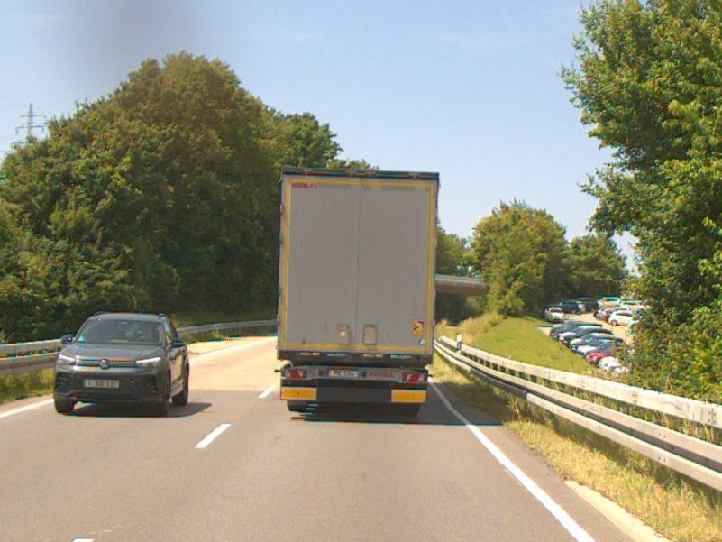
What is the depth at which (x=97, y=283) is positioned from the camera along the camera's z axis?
69347 mm

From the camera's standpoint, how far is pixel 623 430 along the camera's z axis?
1474cm

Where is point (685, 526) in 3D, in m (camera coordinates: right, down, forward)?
(2.27, 1.70, 10.07)

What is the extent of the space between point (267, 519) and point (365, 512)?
3.17 ft

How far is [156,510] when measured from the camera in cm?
1200

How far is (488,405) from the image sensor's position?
94.0 ft

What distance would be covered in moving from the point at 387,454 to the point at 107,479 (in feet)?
13.6

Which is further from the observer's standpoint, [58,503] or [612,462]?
[612,462]

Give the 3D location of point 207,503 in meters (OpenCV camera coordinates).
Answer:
(-1.31, 1.89, 12.39)

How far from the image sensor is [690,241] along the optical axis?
90.6 feet

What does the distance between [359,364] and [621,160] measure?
10.2 metres

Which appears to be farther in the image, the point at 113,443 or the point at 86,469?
the point at 113,443

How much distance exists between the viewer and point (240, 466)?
613 inches

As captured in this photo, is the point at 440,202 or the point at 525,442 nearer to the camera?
the point at 525,442

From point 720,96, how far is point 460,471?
50.3 feet

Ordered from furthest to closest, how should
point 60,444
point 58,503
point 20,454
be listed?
point 60,444 > point 20,454 > point 58,503

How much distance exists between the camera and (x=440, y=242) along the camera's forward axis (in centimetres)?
2313

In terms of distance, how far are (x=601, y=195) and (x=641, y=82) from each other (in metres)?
4.84

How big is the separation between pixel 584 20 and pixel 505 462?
14800mm

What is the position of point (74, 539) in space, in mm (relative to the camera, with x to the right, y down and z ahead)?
(-2004, 1796, 10189)

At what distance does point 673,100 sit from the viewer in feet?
86.9

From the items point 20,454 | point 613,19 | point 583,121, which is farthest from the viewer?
point 583,121

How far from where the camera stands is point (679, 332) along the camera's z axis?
27662 mm
